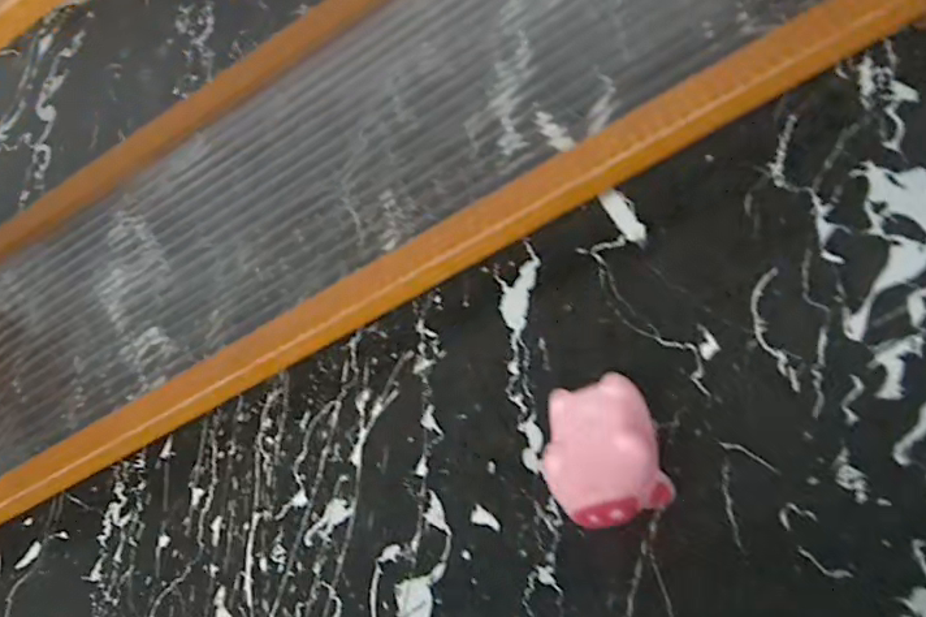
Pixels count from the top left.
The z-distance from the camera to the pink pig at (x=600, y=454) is 24.7 cm.
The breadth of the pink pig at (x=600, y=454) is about 3.3 cm.
